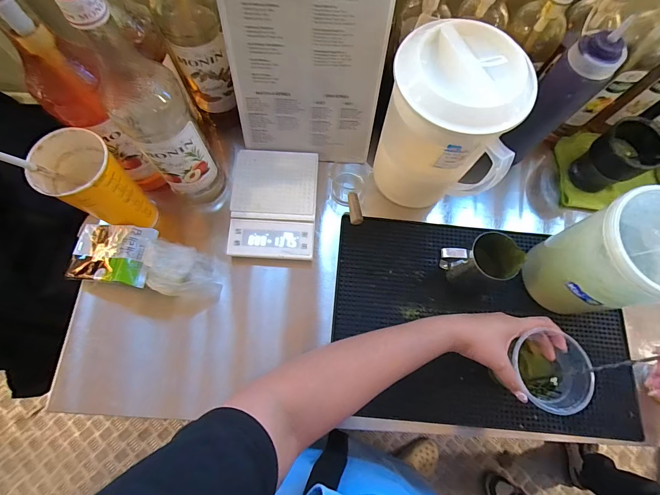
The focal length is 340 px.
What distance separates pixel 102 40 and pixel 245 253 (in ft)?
0.96

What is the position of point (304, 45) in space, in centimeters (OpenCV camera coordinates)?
(-3.1, -25.3, 42.0)

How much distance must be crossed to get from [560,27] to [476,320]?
0.39m

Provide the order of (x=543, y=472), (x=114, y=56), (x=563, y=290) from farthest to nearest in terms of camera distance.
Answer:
(x=543, y=472) > (x=563, y=290) > (x=114, y=56)

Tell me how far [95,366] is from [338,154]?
130.7 cm

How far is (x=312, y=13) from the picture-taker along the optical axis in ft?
1.28

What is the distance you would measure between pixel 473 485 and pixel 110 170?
4.494ft

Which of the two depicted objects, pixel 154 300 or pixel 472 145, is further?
pixel 154 300

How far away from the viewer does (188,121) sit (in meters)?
0.40

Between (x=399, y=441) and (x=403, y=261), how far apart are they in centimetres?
88.3

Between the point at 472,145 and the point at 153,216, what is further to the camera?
the point at 153,216

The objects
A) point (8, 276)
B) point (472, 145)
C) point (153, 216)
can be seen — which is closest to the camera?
point (472, 145)

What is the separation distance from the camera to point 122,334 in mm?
1355

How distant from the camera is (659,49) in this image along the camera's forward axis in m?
0.44

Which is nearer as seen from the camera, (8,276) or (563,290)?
(563,290)

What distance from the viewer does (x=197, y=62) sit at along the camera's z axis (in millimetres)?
459

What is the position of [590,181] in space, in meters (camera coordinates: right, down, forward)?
(0.438, -0.111, 0.564)

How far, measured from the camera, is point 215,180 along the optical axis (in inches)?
21.06

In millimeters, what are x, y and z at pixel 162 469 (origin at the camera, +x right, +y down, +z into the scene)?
(-107, 142, 214)

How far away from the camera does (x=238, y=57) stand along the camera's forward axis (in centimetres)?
43.1

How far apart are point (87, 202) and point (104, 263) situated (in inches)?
4.25

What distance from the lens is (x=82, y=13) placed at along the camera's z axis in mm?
276

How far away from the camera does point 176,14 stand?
16.57 inches
